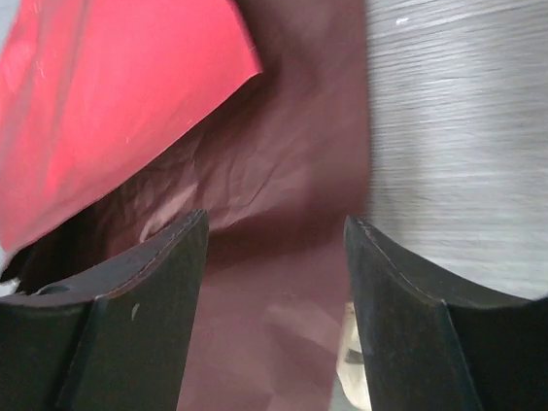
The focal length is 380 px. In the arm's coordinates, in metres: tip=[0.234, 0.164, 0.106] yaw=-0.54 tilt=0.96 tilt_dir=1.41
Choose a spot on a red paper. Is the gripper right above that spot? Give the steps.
Red paper: pixel (127, 46)
Going straight down, the gripper lands at: (343, 206)
Gap right in the image ≈ -0.114 m
Gap up in the image ≈ 0.095 m
Image right, in the arm's axes = (cos(yaw), sin(yaw)) = (cos(-0.54), sin(-0.54)) = (0.858, -0.514)
Image up, in the arm's axes = (-sin(yaw), cos(yaw)) = (0.514, 0.858)
Move = gap right × image right + gap up × image up = -0.114 × (0.858, -0.514) + 0.095 × (0.514, 0.858) = (-0.049, 0.140) m
Target = tip + move = (0.234, 0.164) + (-0.049, 0.140) = (0.185, 0.304) m
Distance to move = √((-0.049)² + 0.140²) = 0.148 m
Lined up (within 0.02 m)? 0.148 ≥ 0.02, so no
